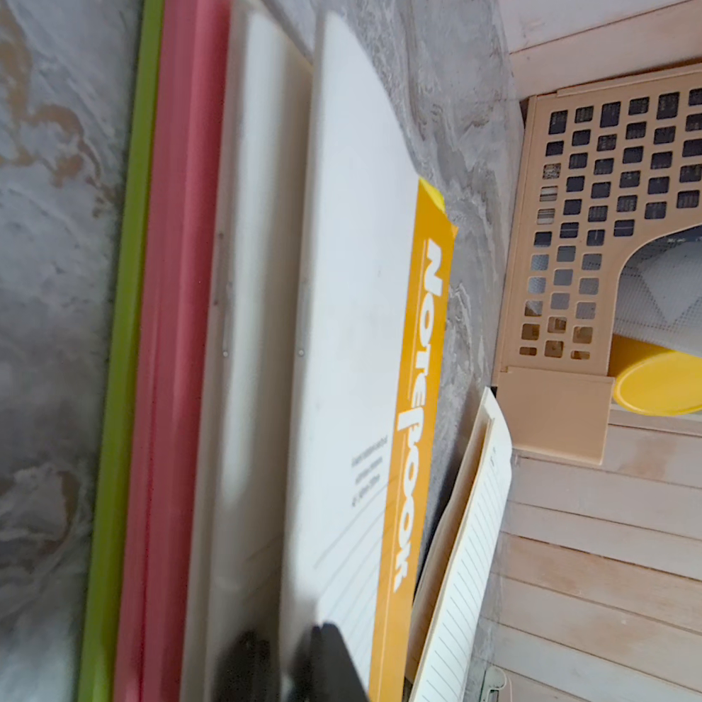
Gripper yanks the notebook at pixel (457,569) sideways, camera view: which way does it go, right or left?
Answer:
left
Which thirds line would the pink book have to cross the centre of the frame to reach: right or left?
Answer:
right
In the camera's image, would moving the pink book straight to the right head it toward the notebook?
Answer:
yes
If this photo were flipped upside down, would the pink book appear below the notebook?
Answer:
yes
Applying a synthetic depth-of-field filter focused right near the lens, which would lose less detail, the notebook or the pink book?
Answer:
the pink book
